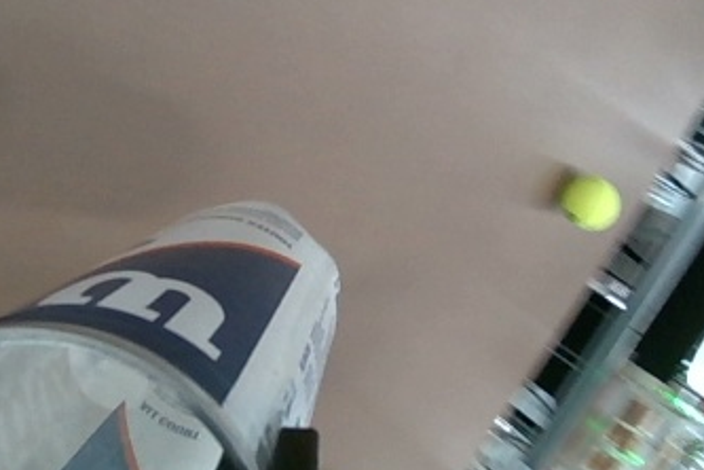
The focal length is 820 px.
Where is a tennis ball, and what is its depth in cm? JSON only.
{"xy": [590, 200], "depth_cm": 100.8}
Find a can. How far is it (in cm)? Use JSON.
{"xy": [96, 409], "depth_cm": 21.5}
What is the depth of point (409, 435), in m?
1.088
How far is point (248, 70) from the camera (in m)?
0.501
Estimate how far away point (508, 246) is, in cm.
98.5
